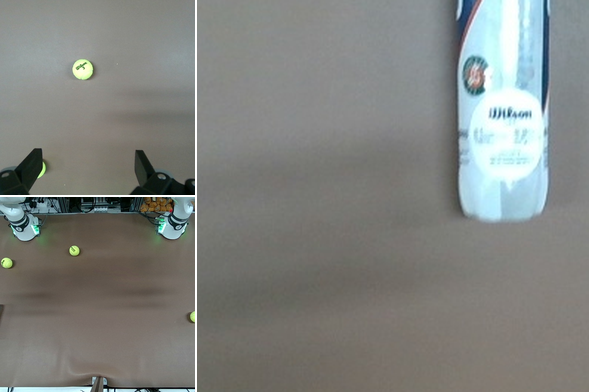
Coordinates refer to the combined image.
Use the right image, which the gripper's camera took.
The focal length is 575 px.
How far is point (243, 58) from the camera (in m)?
0.49
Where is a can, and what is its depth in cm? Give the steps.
Position in the image: (500, 79)
Opposite edges: (458, 80), (548, 80)
Size in the image = 548 − 458 = 90 px
True size ≈ 7.1 cm
Depth = focal length × true size / size in the image = 575 × 7.1 / 90 = 45.4 cm
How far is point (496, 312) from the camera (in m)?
0.56
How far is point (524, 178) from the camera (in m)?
0.46
